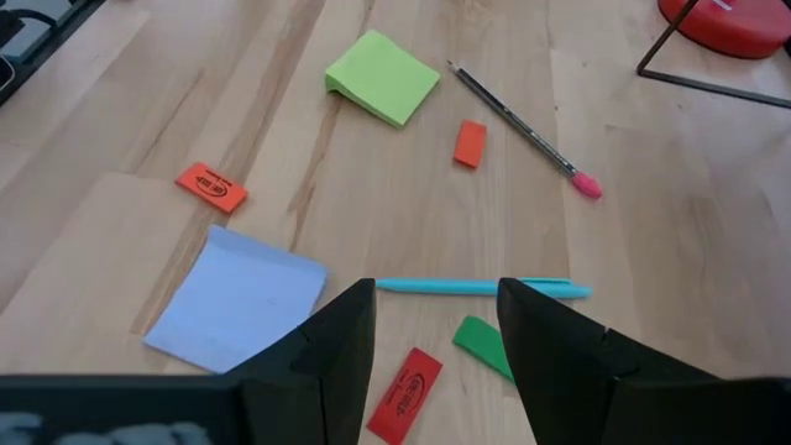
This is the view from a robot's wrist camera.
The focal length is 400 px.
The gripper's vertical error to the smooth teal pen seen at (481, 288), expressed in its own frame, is 7.4 cm down.
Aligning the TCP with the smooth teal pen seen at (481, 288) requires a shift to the right.
